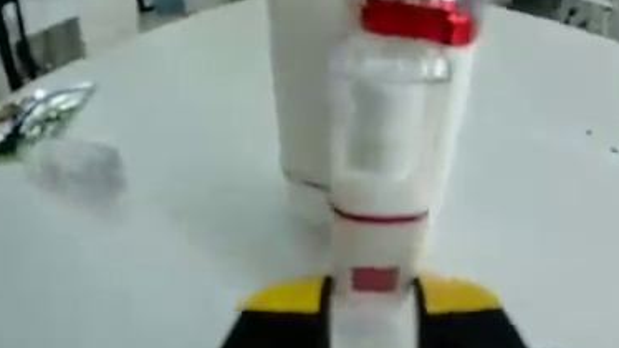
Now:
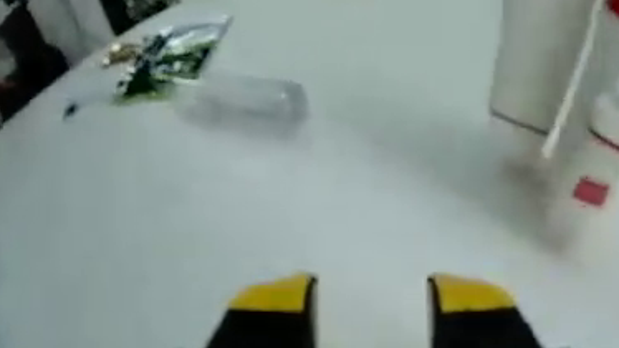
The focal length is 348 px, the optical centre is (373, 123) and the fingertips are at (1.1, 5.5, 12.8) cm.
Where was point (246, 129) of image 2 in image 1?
[74, 195]
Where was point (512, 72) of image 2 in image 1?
[289, 121]
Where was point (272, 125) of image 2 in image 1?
[95, 192]
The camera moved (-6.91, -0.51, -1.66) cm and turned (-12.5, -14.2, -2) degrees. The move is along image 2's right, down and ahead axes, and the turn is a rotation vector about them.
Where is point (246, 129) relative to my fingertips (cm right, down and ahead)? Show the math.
In image 1: (74, 195)
Lens distortion: too large to triangulate
Depth by eye ≈ 25.1 cm
Right of the camera ≈ -9.7 cm
Down from the camera ≈ 0.5 cm
Offset = (right, down, depth) - fingertips = (-9.7, 0.5, 25.1) - (1.1, 5.5, 12.8) = (-10.8, -5.0, 12.3) cm
Between the fingers? no
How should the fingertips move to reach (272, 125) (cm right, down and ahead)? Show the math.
In image 1: (95, 192)
Lens distortion: too large to triangulate
Depth by eye ≈ 25.3 cm
Right of the camera ≈ -7.6 cm
Down from the camera ≈ 0.1 cm
Offset = (right, down, depth) - fingertips = (-7.6, 0.1, 25.3) - (1.1, 5.5, 12.8) = (-8.7, -5.4, 12.5) cm
Between the fingers? no
